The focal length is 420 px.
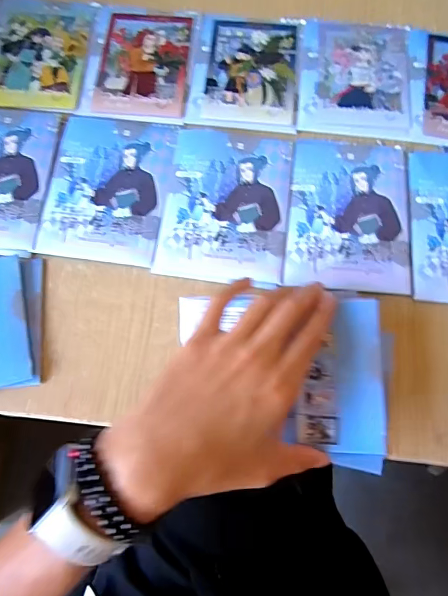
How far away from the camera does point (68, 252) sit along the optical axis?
367 millimetres

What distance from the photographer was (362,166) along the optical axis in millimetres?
385

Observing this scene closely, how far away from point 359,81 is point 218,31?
0.505ft

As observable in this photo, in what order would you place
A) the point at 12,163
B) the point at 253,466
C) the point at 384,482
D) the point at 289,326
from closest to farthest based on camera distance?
the point at 253,466 → the point at 289,326 → the point at 12,163 → the point at 384,482

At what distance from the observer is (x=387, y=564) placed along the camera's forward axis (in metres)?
0.90

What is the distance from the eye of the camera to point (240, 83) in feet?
1.38

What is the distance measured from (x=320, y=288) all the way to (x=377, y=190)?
0.13 meters

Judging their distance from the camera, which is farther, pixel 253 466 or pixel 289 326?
pixel 289 326

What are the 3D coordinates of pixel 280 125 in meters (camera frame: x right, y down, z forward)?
(0.054, -0.166, 0.407)

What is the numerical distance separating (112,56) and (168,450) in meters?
0.39

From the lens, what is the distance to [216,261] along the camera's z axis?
1.180 feet

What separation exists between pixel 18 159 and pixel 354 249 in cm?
31.1

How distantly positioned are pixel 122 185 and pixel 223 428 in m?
0.24

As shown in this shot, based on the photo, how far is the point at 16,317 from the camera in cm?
34.6

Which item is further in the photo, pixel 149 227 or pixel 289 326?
pixel 149 227

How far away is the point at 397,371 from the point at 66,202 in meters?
0.32

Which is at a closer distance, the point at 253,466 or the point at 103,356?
the point at 253,466

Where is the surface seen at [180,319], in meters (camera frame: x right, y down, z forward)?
(-0.035, 0.017, 0.341)

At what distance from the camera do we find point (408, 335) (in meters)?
0.35

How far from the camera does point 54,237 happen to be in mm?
367

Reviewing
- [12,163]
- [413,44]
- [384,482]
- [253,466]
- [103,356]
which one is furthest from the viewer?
[384,482]

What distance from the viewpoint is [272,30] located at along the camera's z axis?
1.444ft

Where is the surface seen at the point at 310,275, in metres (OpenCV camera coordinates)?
(0.073, -0.019, 0.356)
